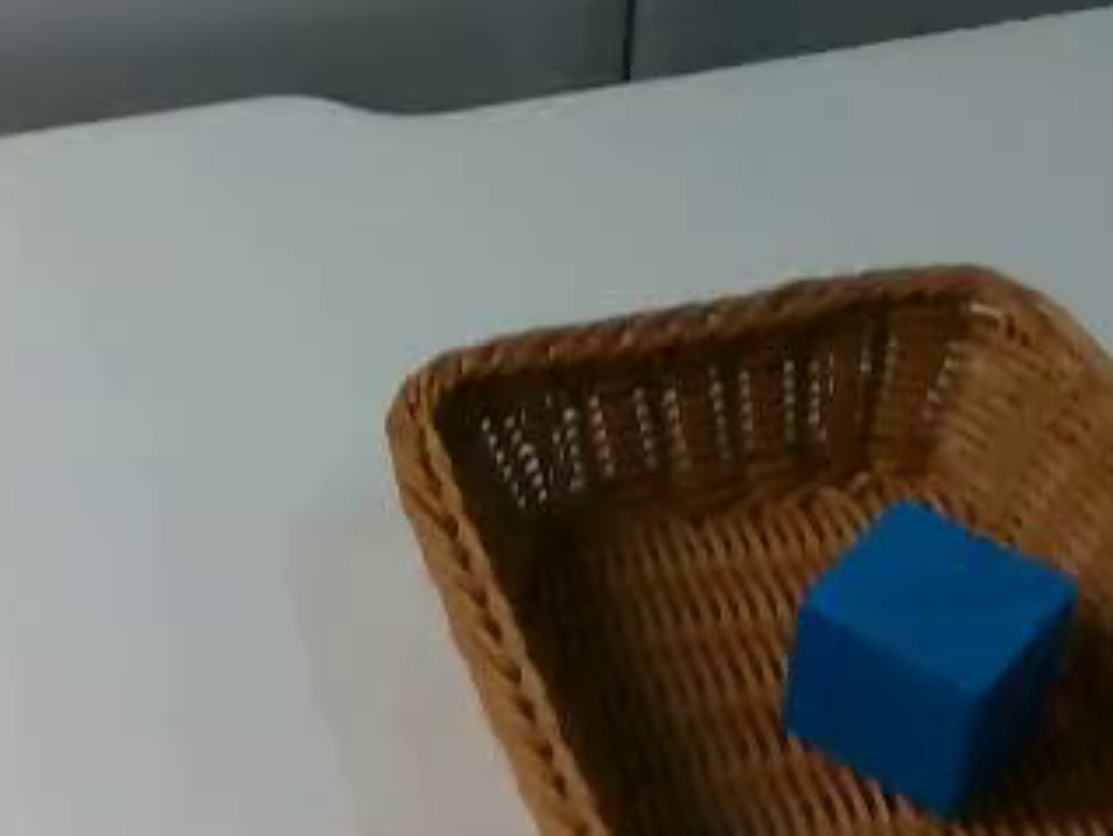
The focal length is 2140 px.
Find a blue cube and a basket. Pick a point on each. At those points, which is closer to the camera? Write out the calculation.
Blue cube: pixel (925, 655), depth ≈ 52.2 cm
Basket: pixel (715, 330), depth ≈ 62.2 cm
Comparison: 52.2 < 62.2
Closer to the camera: blue cube
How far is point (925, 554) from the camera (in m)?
0.55
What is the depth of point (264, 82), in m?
0.90
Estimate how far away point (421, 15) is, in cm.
88.7
